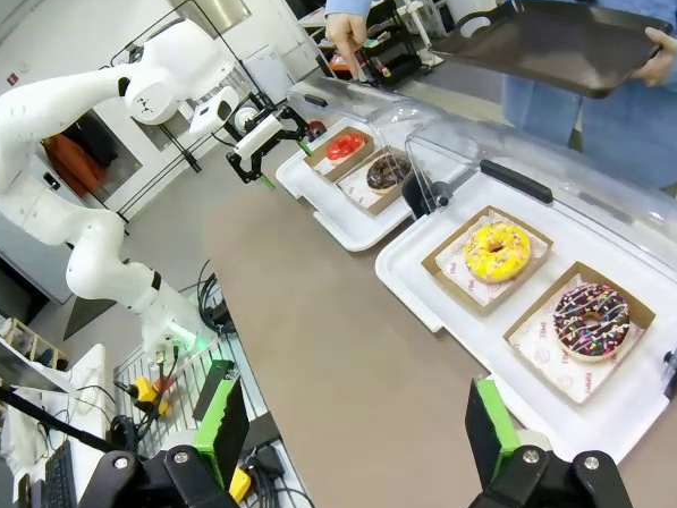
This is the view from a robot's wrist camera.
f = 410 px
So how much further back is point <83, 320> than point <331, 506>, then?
279cm.
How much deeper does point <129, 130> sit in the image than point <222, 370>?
267cm.
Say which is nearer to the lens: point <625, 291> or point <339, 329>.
Point <625, 291>.
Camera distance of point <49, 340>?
338cm.
